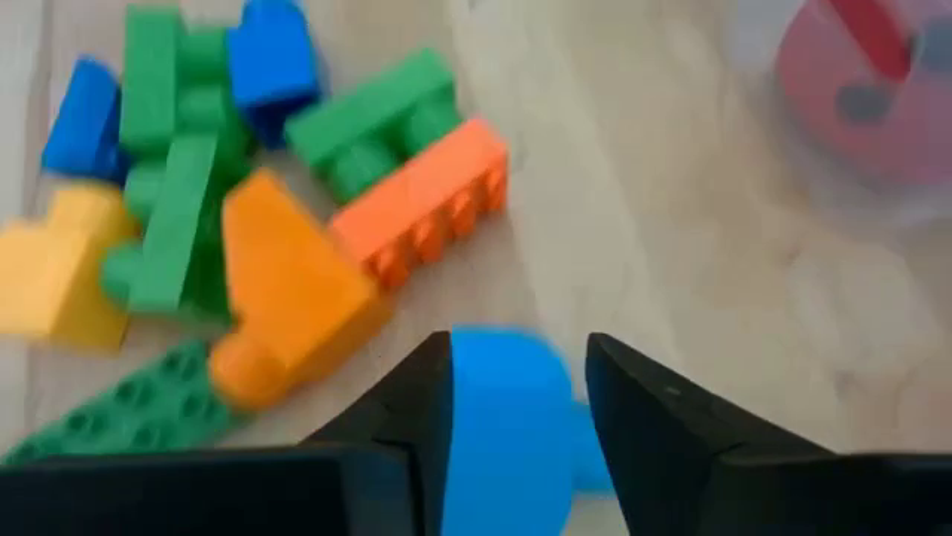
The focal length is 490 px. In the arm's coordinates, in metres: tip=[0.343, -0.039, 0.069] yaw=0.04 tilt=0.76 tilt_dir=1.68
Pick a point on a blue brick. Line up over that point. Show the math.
Blue brick: pixel (84, 154)
Going straight down, the gripper lands at: (521, 383)
Error right in the picture: about -0.150 m
Error up in the picture: about 0.076 m
Picture right, in the arm's axes = (cos(yaw), sin(yaw)) = (cos(0.04), sin(0.04)) = (0.999, 0.040)
Picture up, in the arm's axes = (-sin(yaw), cos(yaw)) = (-0.040, 0.999)
Move = error right * picture right + error up * picture up = -0.150 * (0.999, 0.040) + 0.076 * (-0.040, 0.999) = (-0.153, 0.070) m
Goal = tip + move = (0.343, -0.039) + (-0.153, 0.070) = (0.190, 0.031) m
Distance to move = sqrt((-0.153)^2 + 0.070^2) = 0.168 m
Lined up to begin with (within 0.02 m)? 0.168 >= 0.02, so no
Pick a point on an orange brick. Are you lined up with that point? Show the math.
Orange brick: pixel (394, 228)
Going straight down, the gripper lands at: (521, 383)
Error right in the picture: about -0.039 m
Error up in the picture: about 0.048 m
Picture right, in the arm's axes = (cos(yaw), sin(yaw)) = (cos(0.04), sin(0.04)) = (0.999, 0.040)
Picture up, in the arm's axes = (-sin(yaw), cos(yaw)) = (-0.040, 0.999)
Move = error right * picture right + error up * picture up = -0.039 * (0.999, 0.040) + 0.048 * (-0.040, 0.999) = (-0.041, 0.046) m
Goal = tip + move = (0.343, -0.039) + (-0.041, 0.046) = (0.302, 0.007) m
Distance to move = sqrt((-0.041)^2 + 0.046^2) = 0.062 m
Lined up (within 0.02 m)? 0.062 >= 0.02, so no
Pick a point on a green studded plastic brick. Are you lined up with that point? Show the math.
Green studded plastic brick: pixel (362, 133)
Going straight down, the gripper lands at: (521, 383)
Error right in the picture: about -0.053 m
Error up in the picture: about 0.083 m
Picture right, in the arm's axes = (cos(yaw), sin(yaw)) = (cos(0.04), sin(0.04)) = (0.999, 0.040)
Picture up, in the arm's axes = (-sin(yaw), cos(yaw)) = (-0.040, 0.999)
Move = error right * picture right + error up * picture up = -0.053 * (0.999, 0.040) + 0.083 * (-0.040, 0.999) = (-0.056, 0.081) m
Goal = tip + move = (0.343, -0.039) + (-0.056, 0.081) = (0.287, 0.042) m
Distance to move = sqrt((-0.056)^2 + 0.081^2) = 0.098 m
Lined up (within 0.02 m)? 0.098 >= 0.02, so no
